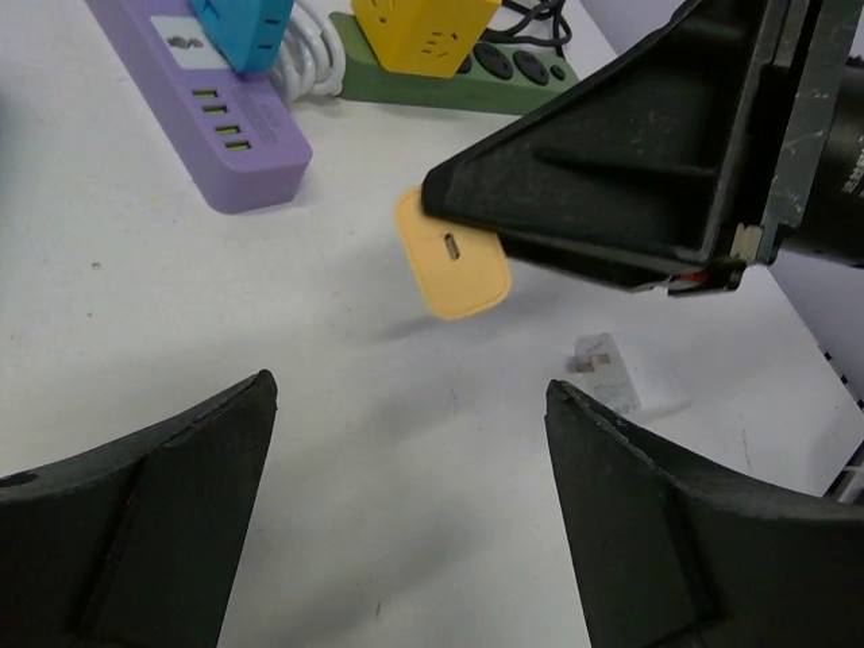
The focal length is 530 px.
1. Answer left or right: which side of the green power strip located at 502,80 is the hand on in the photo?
left
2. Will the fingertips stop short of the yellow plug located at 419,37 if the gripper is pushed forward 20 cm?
yes
